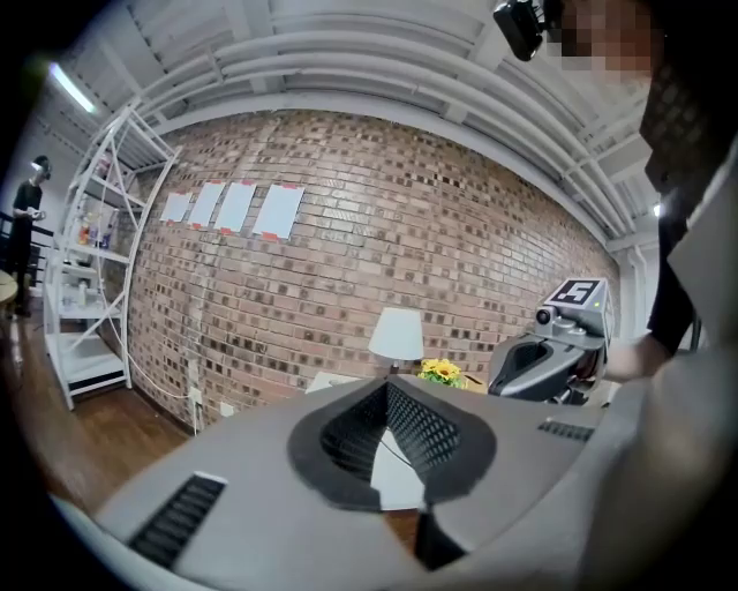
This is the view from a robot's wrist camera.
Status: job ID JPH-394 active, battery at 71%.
In this picture, how far from the camera is the lamp seen at column 399, row 336 (millimetres)? Digits only. 584
How far does the camera sit from the spot at column 416, row 208 (millimetres)? Digits only. 896
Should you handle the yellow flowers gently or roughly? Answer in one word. Gently
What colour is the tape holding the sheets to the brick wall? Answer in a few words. Red
what depth is the spot at column 415, row 269 at
In millimetres, please. Digits only. 865
Range to the spot at column 260, row 350 (millimetres)? Digits only. 730
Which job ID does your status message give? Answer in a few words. JPH-394
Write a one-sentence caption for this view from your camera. A gripper is held up in a room with a brick wall, a tall white shelving unit and a second gripper off to the right.
